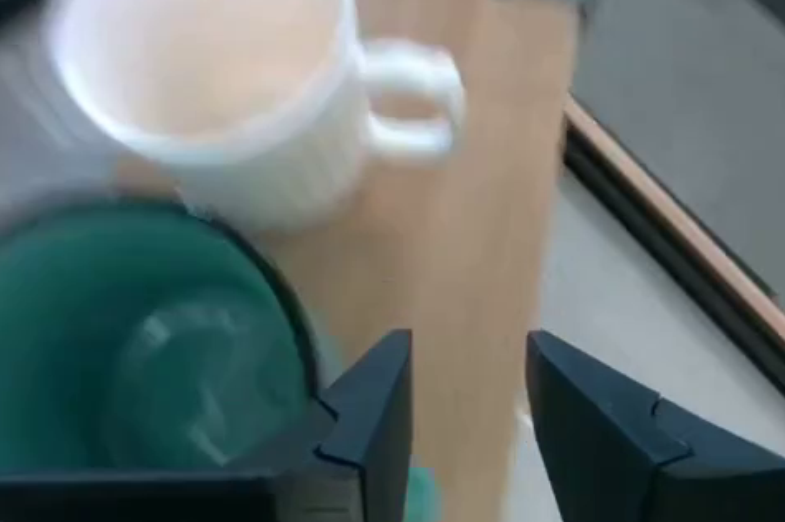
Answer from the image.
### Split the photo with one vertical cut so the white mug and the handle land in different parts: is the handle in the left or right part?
right

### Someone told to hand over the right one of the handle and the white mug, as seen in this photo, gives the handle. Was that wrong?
no

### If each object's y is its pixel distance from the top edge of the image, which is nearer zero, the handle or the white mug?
the handle

